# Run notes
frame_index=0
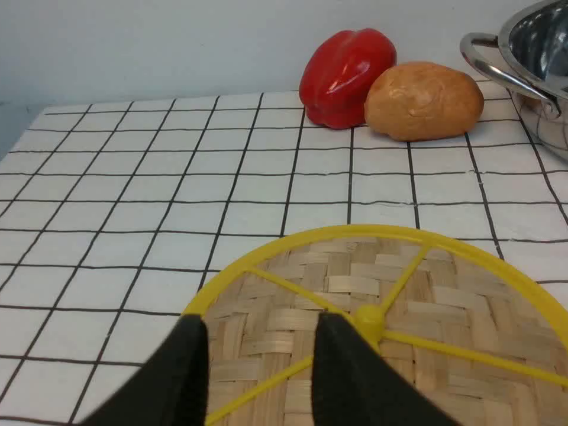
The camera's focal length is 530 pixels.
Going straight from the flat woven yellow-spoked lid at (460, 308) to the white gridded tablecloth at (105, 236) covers 27 cm.
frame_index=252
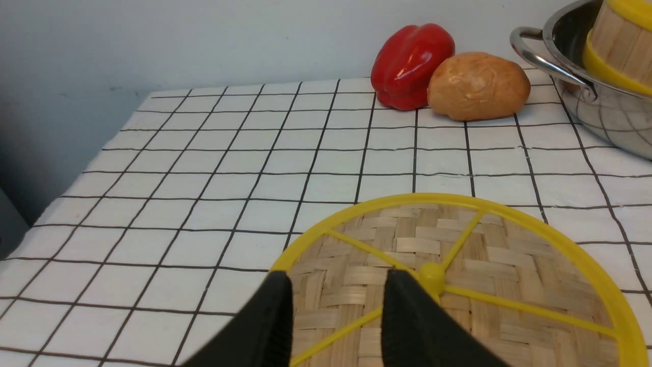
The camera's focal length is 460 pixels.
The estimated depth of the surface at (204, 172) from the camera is 46 cm.
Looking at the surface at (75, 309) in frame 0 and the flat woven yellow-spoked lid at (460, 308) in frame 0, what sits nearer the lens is the flat woven yellow-spoked lid at (460, 308) in frame 0.
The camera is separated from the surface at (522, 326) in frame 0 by 27 cm.
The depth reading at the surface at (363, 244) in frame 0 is 33 cm.
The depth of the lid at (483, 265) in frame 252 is 27 cm.
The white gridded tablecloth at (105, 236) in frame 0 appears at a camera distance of 41 cm.
